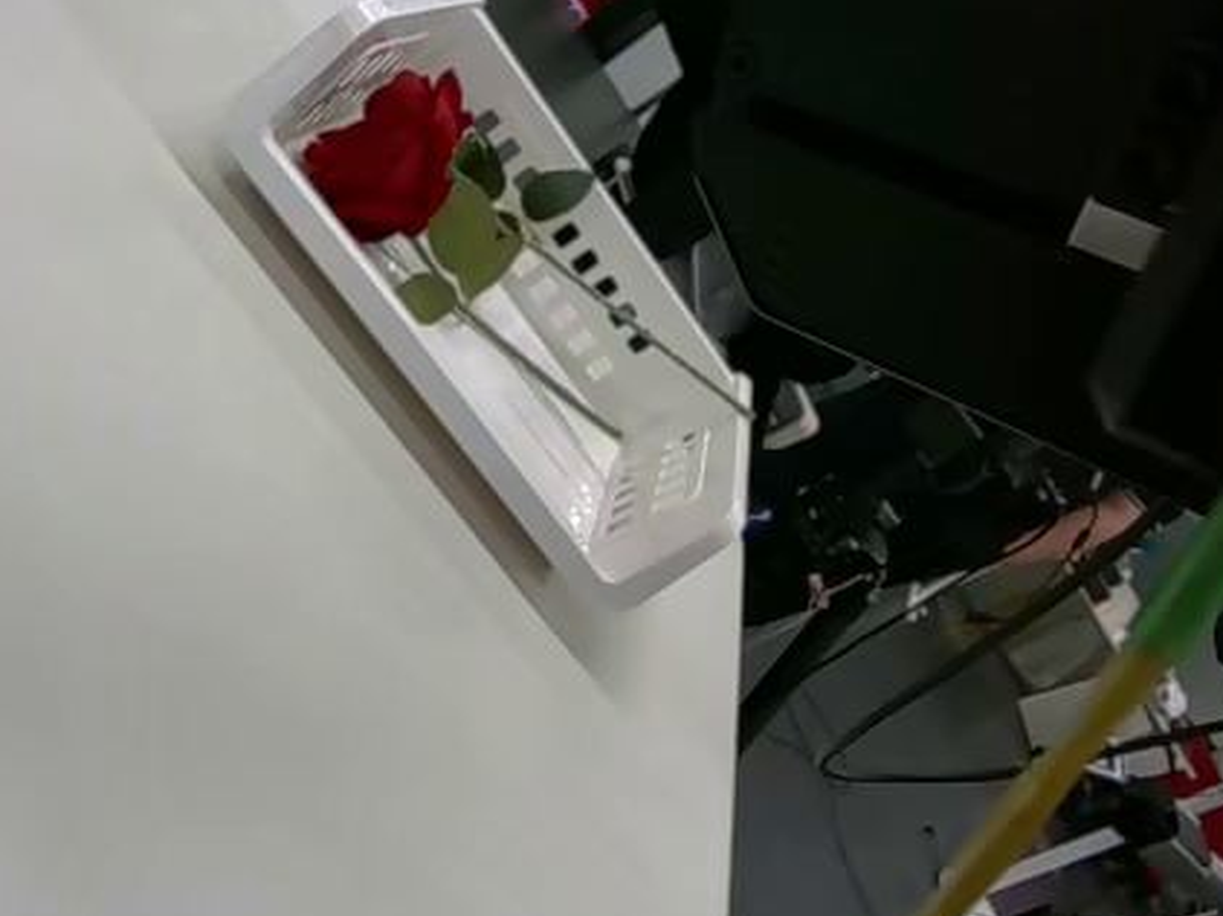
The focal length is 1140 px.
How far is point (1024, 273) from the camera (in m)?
0.12
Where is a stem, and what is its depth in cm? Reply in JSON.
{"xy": [598, 297], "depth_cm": 86.2}
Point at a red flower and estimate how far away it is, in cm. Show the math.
Location: (404, 143)
Endpoints: (365, 106), (442, 204)
Size in the image = √((442 - 365)² + (204 - 106)²) = 125 px
Actual size ≈ 7.6 cm
Distance = focal length · actual size / size in the image = 1140 · 7.6 / 125 = 69.3 cm
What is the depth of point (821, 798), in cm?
309.6
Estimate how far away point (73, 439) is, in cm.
43.0
